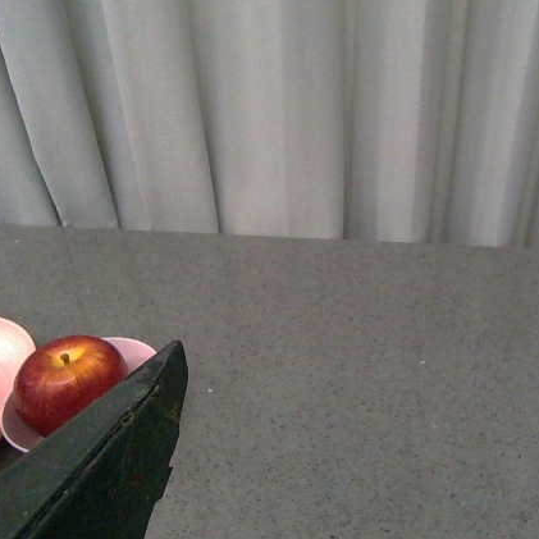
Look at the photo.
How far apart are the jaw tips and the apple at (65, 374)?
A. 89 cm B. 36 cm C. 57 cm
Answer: B.
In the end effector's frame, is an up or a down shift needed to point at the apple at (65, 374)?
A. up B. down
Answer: B.
